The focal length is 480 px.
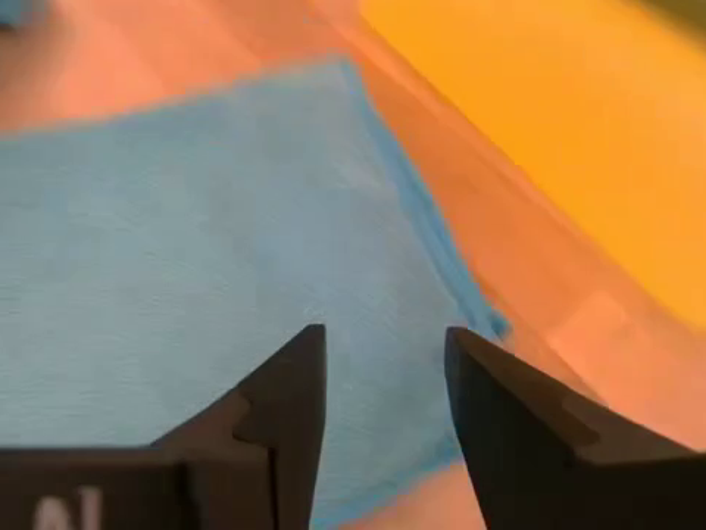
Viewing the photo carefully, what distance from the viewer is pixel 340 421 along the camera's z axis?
146 mm

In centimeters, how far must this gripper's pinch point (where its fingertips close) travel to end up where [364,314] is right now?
5.7

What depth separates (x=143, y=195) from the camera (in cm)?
18.4

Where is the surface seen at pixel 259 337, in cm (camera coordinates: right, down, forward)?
(-3.1, 2.4, 15.8)

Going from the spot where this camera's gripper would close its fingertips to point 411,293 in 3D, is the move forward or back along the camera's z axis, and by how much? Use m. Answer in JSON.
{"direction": "forward", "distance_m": 0.063}

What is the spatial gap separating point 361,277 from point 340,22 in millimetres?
160

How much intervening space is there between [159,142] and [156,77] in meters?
0.043

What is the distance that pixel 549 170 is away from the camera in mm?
207

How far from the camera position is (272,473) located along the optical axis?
2.56 inches

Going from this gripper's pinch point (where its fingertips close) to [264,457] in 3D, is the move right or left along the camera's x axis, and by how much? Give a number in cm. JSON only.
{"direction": "left", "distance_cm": 2.1}

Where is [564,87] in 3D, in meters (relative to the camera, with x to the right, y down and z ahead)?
(0.088, -0.074, 0.198)

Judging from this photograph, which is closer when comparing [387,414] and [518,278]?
[387,414]

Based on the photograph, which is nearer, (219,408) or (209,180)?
(219,408)

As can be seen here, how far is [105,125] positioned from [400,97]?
0.441 feet

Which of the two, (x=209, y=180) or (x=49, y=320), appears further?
(x=209, y=180)

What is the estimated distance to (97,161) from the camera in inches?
7.53

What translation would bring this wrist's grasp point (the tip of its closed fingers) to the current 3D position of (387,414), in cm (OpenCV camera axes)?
(0.2, 2.8, 3.9)

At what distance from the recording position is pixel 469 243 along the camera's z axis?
18.8 centimetres

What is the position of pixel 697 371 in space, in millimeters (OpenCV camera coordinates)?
(122, 38, 167)

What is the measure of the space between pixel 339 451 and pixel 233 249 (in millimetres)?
80

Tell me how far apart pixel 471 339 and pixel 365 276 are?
0.267 feet

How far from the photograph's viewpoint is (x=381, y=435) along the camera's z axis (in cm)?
14.5

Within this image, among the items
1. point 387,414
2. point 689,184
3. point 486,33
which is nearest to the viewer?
point 387,414

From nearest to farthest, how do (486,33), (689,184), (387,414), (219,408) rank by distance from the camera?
(219,408), (387,414), (689,184), (486,33)

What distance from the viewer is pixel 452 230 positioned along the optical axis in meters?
0.190

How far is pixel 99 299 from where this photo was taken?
159mm

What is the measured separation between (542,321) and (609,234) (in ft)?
0.171
